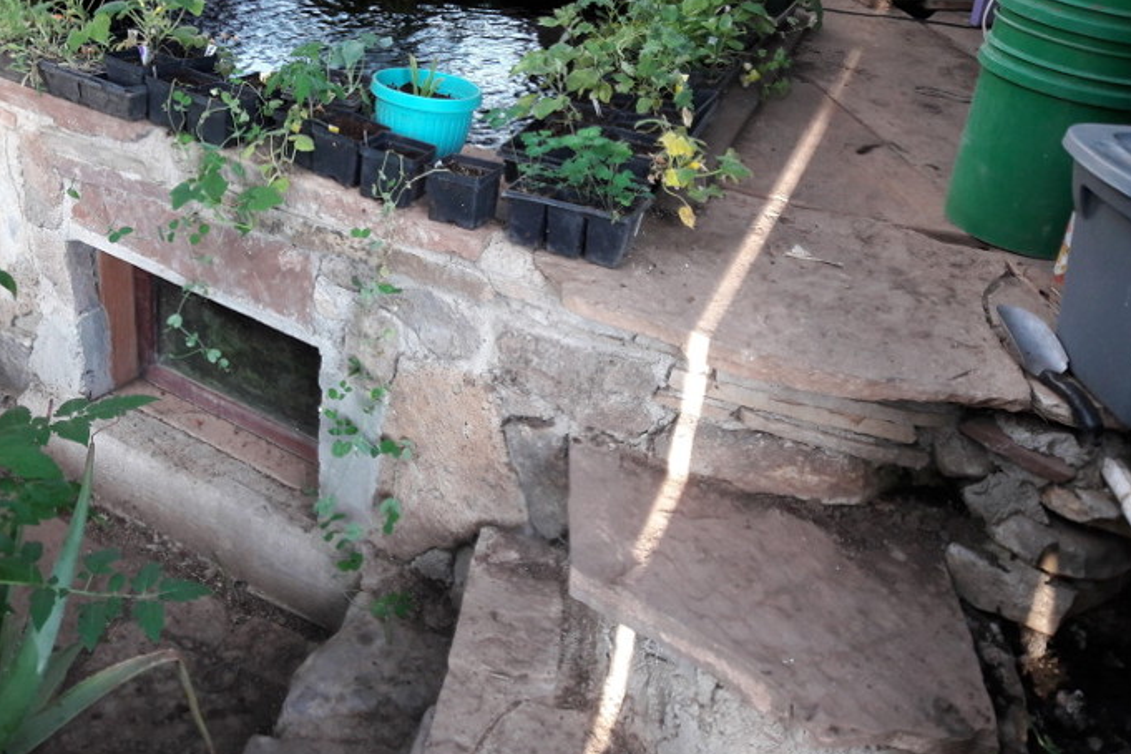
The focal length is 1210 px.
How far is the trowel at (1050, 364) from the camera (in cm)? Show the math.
Opposite edges: (1013, 305), (1092, 441)
Physical size ~ 22.6 cm
Size in pixels = sqrt((1092 - 1013)**2 + (441 - 305)**2) = 157 px
Depth = focal length * physical size / size in pixels = 1210 * 22.6 / 157 = 174.2 cm
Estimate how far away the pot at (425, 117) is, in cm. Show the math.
Opposite edges: (373, 103), (480, 103)
Physical size ~ 20.3 cm
Size in pixels = 480 - 373 = 107 px
Depth = focal length * physical size / size in pixels = 1210 * 20.3 / 107 = 229.6 cm
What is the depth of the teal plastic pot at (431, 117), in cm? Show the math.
Opposite edges: (373, 105), (480, 105)
Physical size ~ 20.1 cm
Size in pixels = 480 - 373 = 107 px
Depth = focal length * physical size / size in pixels = 1210 * 20.1 / 107 = 227.3 cm
